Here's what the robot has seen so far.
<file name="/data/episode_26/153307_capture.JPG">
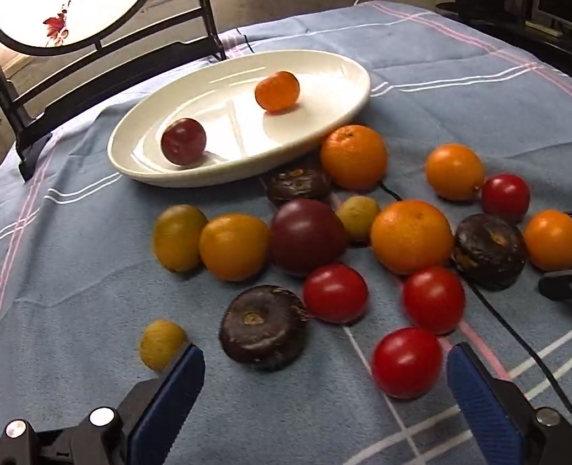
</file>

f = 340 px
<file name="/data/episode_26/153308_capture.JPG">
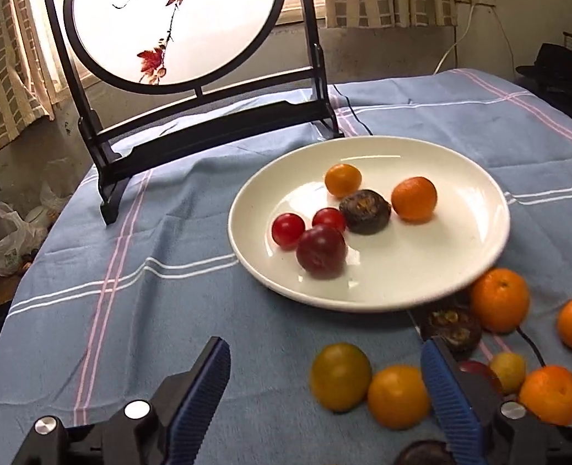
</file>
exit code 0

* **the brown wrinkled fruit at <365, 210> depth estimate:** 290 mm
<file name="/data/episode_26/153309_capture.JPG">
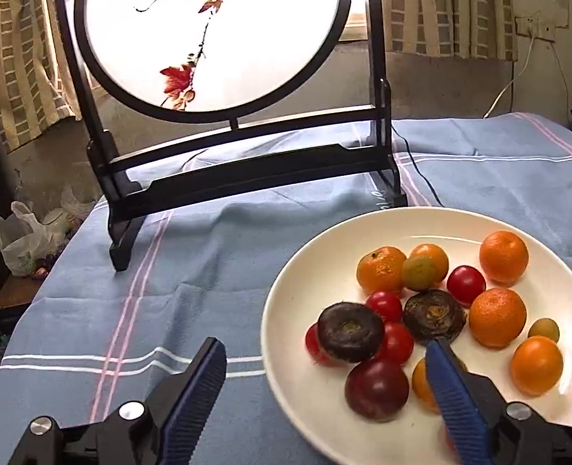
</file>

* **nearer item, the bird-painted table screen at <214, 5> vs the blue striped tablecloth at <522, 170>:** the bird-painted table screen
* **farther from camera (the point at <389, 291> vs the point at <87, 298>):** the point at <87, 298>
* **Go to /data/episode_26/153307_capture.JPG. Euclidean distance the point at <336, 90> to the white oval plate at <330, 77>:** 30 mm
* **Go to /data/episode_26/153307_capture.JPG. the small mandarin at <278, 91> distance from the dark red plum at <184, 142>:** 99 mm
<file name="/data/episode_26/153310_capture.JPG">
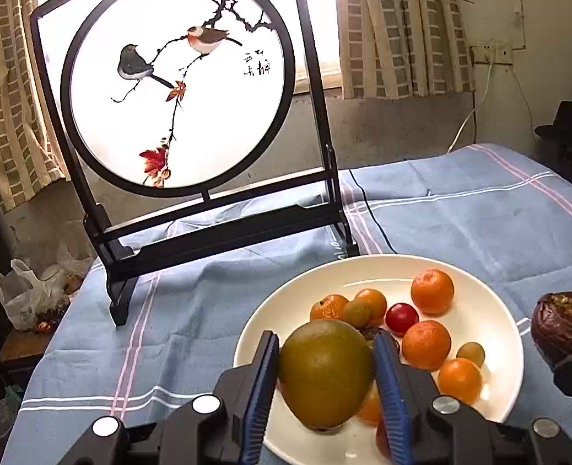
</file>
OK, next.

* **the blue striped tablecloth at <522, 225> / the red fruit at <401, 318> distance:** 284 mm
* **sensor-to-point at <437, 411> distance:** 68 mm
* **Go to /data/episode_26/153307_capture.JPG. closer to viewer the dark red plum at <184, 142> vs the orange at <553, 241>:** the orange
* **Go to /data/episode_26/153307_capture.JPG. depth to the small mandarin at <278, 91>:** 293 mm
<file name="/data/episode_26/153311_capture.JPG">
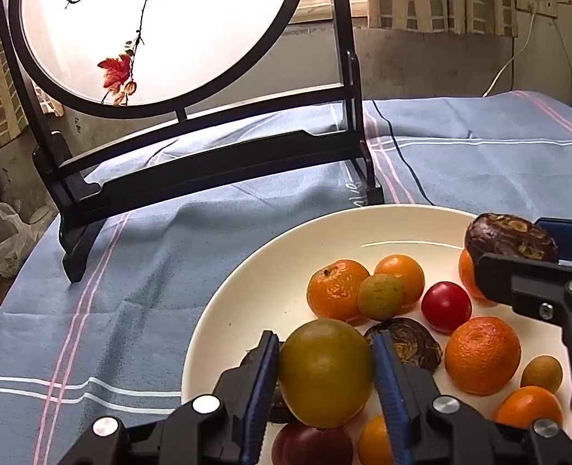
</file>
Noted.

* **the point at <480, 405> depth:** 149 mm
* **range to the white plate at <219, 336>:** 205 mm
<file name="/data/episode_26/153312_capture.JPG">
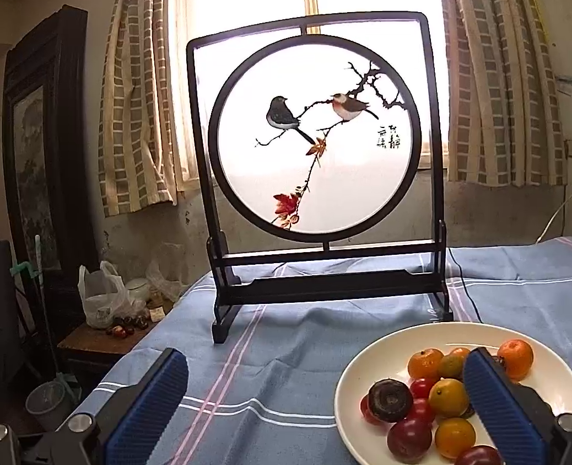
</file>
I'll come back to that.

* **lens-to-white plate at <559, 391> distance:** 234 mm
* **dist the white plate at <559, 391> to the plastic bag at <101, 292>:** 1351 mm
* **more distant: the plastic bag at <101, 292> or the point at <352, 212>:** the plastic bag at <101, 292>
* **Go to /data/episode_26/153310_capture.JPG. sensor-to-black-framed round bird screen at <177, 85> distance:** 375 mm
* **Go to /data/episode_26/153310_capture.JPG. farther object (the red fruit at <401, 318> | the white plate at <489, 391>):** the red fruit
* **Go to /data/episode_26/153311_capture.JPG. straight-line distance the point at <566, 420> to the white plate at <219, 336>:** 218 mm
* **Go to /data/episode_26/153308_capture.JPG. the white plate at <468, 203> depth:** 299 mm
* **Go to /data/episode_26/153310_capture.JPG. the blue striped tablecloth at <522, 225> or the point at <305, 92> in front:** the blue striped tablecloth at <522, 225>
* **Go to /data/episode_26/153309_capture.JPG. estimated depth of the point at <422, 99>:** 1002 mm
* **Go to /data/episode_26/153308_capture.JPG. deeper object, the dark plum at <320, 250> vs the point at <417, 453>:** the dark plum at <320, 250>
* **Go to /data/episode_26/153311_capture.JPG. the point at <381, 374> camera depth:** 97 mm
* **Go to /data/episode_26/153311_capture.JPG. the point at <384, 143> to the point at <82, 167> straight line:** 373 mm
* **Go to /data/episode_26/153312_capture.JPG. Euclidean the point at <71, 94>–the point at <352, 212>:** 1456 mm
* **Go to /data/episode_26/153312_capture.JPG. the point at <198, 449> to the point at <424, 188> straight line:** 1070 mm
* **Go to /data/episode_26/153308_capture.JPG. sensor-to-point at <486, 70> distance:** 1060 mm
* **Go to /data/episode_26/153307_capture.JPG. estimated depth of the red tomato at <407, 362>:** 117 mm
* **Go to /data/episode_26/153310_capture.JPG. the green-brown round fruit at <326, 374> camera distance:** 103 mm
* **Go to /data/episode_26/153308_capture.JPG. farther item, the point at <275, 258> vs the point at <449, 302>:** the point at <275, 258>
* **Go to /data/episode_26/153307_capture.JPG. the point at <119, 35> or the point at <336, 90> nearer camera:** the point at <336, 90>
